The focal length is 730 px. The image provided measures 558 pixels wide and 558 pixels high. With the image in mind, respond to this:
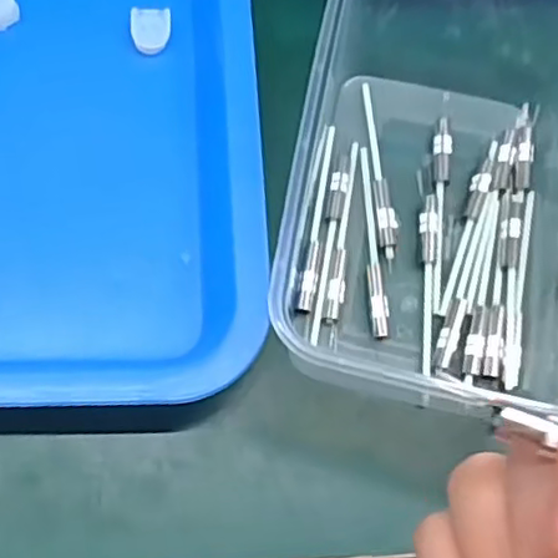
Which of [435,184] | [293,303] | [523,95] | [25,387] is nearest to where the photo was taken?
[25,387]

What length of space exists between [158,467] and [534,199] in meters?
0.182

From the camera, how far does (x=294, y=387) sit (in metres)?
0.273

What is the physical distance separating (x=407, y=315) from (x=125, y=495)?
12.5cm

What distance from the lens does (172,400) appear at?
0.762 feet

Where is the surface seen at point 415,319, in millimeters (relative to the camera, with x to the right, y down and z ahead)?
(49, 16, 288)

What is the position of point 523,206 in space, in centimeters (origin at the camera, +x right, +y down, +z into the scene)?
(9.3, -2.7, 31.2)

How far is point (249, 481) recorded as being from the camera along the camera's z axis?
0.255m

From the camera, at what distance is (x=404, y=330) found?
0.938 ft

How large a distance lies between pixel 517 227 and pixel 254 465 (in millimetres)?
138

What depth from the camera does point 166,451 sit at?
9.98 inches

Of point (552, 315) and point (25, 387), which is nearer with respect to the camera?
point (25, 387)

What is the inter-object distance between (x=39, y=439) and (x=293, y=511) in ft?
0.304

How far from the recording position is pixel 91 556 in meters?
0.234

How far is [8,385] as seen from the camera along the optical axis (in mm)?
234

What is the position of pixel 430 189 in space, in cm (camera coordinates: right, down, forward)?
(5.7, -3.4, 30.8)

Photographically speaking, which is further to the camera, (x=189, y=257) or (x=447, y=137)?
(x=447, y=137)

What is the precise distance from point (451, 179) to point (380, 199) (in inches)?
1.17

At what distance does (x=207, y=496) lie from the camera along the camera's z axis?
0.818 ft

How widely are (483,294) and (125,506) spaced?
15.5cm

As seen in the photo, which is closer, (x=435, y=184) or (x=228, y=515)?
(x=228, y=515)

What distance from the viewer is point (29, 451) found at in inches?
9.56

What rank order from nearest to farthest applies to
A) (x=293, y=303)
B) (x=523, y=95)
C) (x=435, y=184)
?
(x=293, y=303) < (x=435, y=184) < (x=523, y=95)
